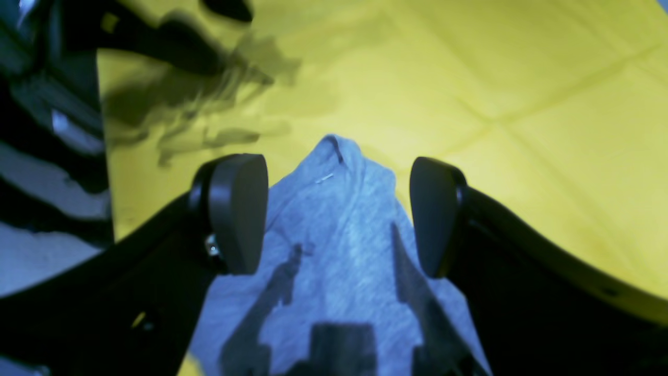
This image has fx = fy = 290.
> Give the depth of the t-shirt at <334, 245> relative to the camera. Answer in m. Return JSON.
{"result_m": 0.247}
> Depth estimate for the surface at <593, 129>, please. Answer in m. Return JSON.
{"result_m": 0.269}
> How far back from the lens is the surface at <646, 65>? Answer in m. Return JSON.
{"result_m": 0.292}
> Is the surface at <293, 147> farther from the camera than the surface at <315, 245>? Return JSON.
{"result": true}
> Say the depth of the surface at <142, 113>. Answer in m. Return JSON.
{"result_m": 0.338}
